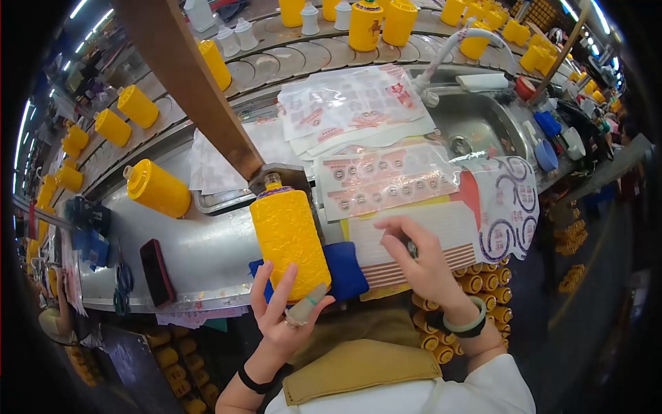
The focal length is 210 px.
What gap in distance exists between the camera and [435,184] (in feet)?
1.389

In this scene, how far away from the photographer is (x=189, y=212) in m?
0.412

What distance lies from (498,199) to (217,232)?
668 mm

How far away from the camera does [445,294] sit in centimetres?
22.9

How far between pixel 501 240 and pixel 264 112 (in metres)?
0.667

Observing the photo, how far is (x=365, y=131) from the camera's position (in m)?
0.457

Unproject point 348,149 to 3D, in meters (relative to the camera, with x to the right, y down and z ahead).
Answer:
(0.023, -0.108, 0.446)

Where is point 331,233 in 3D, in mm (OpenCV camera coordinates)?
(-12, 65, 414)

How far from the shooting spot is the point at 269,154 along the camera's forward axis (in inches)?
17.78

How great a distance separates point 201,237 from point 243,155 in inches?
10.55

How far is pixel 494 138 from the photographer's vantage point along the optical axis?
576mm

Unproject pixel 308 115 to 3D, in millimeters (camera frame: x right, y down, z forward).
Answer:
(-69, -196, 461)

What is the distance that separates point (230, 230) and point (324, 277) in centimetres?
24.5

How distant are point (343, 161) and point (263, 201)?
214 millimetres

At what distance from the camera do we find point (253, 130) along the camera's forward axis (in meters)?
0.467

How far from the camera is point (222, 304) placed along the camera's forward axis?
0.357 meters

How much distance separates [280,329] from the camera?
21.5 centimetres

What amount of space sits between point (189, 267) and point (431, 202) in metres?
0.547
